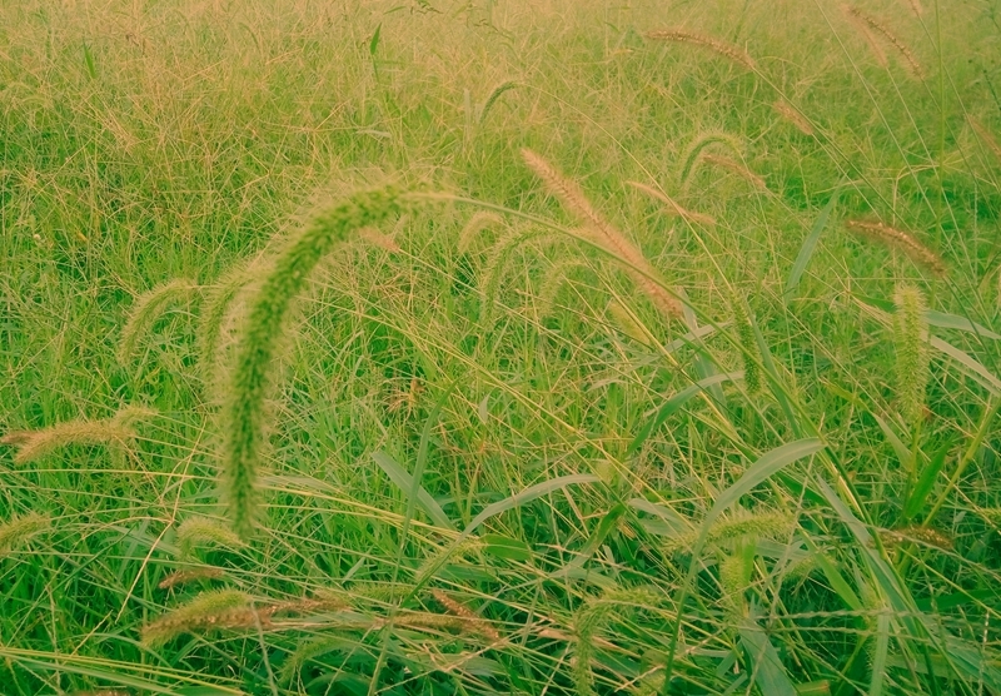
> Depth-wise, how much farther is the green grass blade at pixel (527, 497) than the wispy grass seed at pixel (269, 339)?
16.4 centimetres
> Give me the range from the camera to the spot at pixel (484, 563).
52.5 centimetres
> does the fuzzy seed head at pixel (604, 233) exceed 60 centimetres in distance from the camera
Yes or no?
no
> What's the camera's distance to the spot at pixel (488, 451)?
64.5 centimetres
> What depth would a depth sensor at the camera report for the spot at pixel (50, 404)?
68.0 centimetres
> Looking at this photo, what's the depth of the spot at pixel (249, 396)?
35.5 centimetres
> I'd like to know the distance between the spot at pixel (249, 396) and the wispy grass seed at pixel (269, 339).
1.9 centimetres
